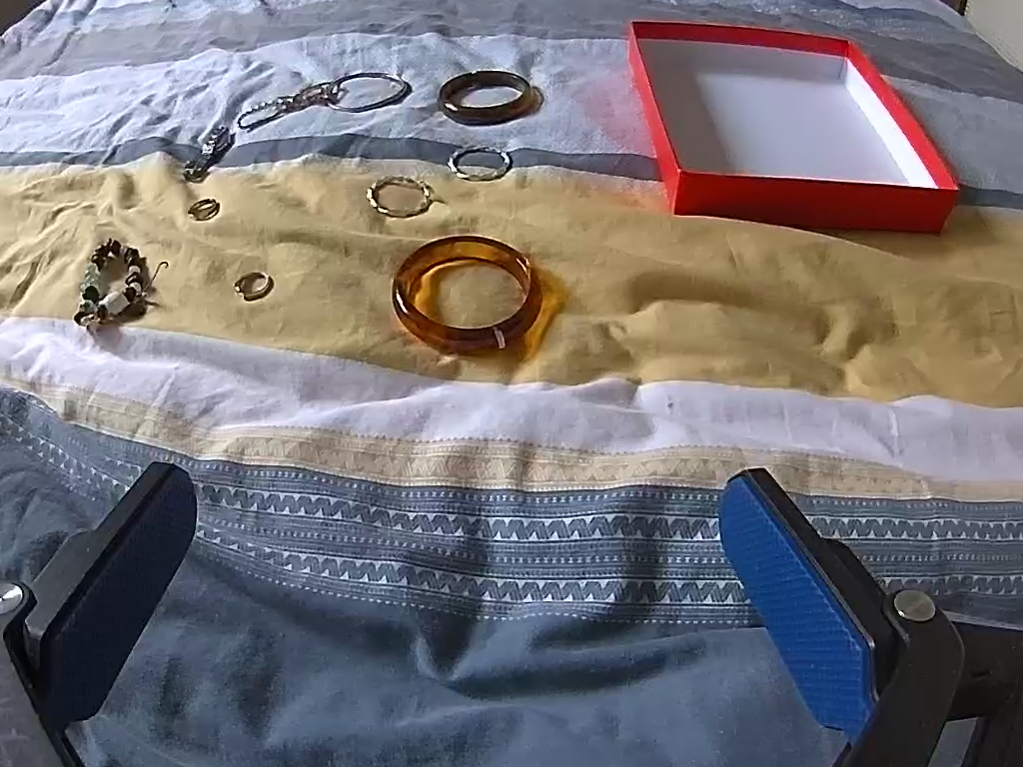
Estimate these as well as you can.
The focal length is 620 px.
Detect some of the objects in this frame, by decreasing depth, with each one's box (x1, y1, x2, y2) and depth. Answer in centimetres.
dark brown bangle: [438, 70, 540, 126]; 45.1 cm
red box: [629, 21, 958, 232]; 40.3 cm
beaded bracelet: [74, 239, 153, 327]; 33.0 cm
gold ring: [234, 272, 274, 302]; 33.0 cm
amber bangle: [393, 236, 542, 354]; 32.7 cm

